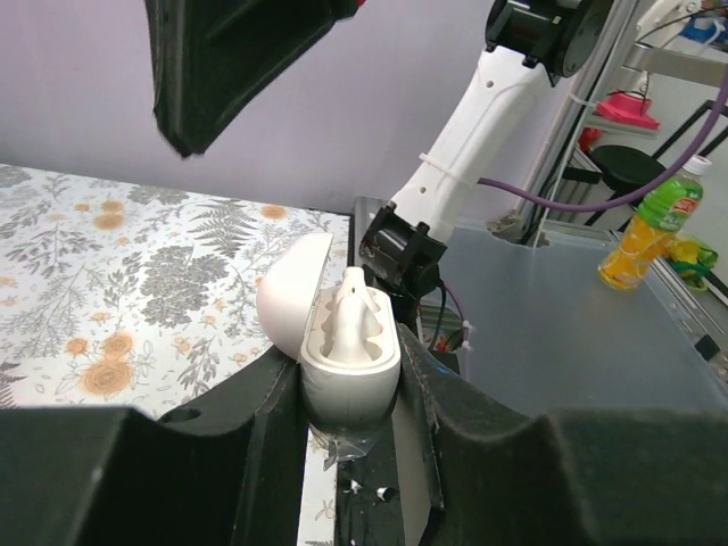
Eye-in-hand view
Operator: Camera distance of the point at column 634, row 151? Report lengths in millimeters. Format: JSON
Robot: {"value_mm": 1761}
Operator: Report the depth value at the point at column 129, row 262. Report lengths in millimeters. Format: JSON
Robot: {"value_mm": 574}
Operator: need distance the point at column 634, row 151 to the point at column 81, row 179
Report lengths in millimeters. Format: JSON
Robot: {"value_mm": 1907}
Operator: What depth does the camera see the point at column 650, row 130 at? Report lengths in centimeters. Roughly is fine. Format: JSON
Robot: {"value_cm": 127}
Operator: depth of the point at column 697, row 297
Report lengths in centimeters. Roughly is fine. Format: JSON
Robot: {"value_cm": 73}
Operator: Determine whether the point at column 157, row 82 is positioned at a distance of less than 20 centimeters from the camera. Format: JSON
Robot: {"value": true}
